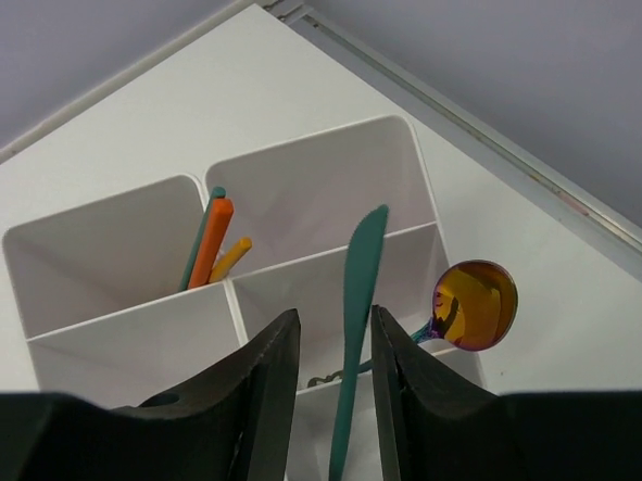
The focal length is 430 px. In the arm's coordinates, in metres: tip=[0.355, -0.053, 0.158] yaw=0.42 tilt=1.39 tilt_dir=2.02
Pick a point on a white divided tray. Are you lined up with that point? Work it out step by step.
White divided tray: pixel (114, 337)
Spot straight below the gripper: (378, 400)
Error right in the image: about -0.109 m
Error up in the image: about 0.011 m
Image right, in the arm's axes = (cos(yaw), sin(yaw)) = (cos(0.42), sin(0.42)) = (0.913, 0.408)
Image up, in the arm's axes = (-sin(yaw), cos(yaw)) = (-0.408, 0.913)
Move = error right * image right + error up * image up = -0.109 * (0.913, 0.408) + 0.011 * (-0.408, 0.913) = (-0.104, -0.034) m
New position = tip + move = (0.355, -0.053) + (-0.104, -0.034) = (0.251, -0.087) m
Length of the move = sqrt((-0.104)^2 + (-0.034)^2) = 0.109 m
Lined up (within 0.02 m)? 0.109 >= 0.02, so no
